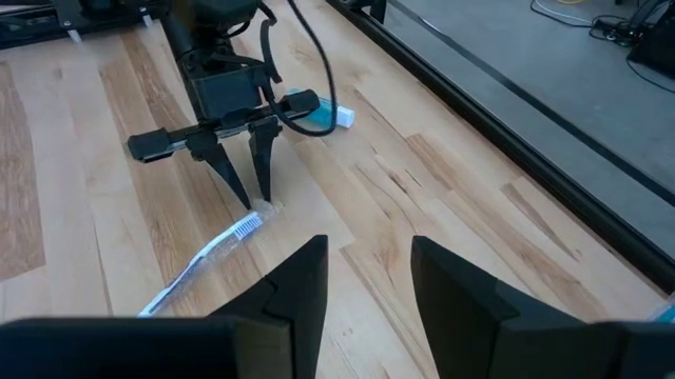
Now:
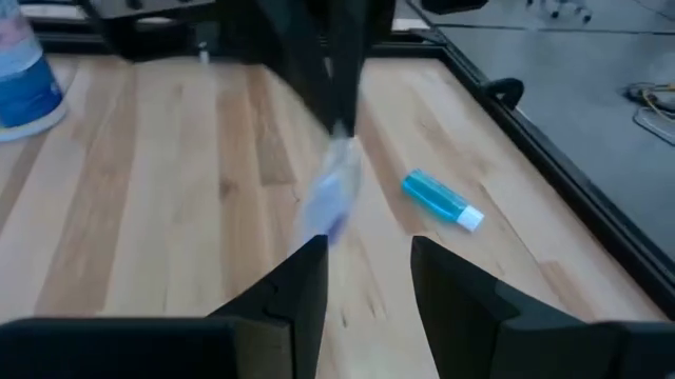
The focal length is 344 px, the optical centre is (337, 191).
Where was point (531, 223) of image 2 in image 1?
[398, 110]
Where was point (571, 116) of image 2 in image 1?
[477, 17]
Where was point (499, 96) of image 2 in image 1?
[365, 10]
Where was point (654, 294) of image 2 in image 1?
[491, 138]
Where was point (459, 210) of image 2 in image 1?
[334, 114]
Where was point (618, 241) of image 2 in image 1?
[464, 106]
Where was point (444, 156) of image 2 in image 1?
[322, 74]
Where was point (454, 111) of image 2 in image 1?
[328, 32]
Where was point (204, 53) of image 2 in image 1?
[73, 32]
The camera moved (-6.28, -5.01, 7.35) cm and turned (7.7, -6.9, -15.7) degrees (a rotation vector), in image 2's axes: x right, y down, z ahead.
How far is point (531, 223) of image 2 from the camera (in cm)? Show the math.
Same point in image 1: (398, 110)
Lens distortion: small
Corrected for the turn = (398, 110) rotated by (-7.7, 6.9, 15.7) degrees = (454, 181)
Parallax in x = 454 − 531 = -77 px
Pixels from centre = 454 − 337 = 117 px
Depth = (focal length × move right − pixels from centre × move ahead) / parallax = (344 × (-6.28) − 117 × 7.35) / (-77) = (-2160.32 − 859.95) / (-77) = -3020.27 / (-77) = 39.2 cm
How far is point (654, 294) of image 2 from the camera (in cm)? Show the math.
Same point in image 1: (491, 138)
Lens distortion: small
Corrected for the turn = (491, 138) rotated by (-7.7, 6.9, 15.7) degrees = (546, 234)
Parallax in x = 546 − 654 = -108 px
Pixels from centre = 546 − 337 = 209 px
Depth = (focal length × move right − pixels from centre × move ahead) / parallax = (344 × (-6.28) − 209 × 7.35) / (-108) = (-2160.32 − 1536.15) / (-108) = -3696.47 / (-108) = 34.2 cm
